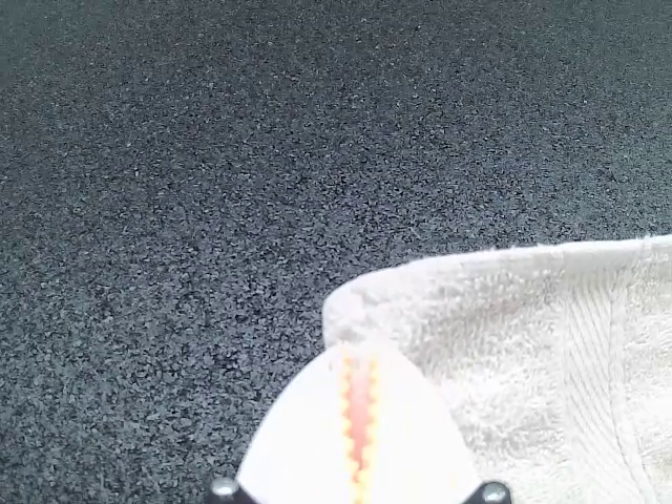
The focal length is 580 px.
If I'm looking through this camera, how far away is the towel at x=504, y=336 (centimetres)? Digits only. 16.3
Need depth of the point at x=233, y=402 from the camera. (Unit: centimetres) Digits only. 15.7
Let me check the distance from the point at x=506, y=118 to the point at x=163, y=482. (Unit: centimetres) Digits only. 19.2
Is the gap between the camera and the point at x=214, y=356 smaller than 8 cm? No
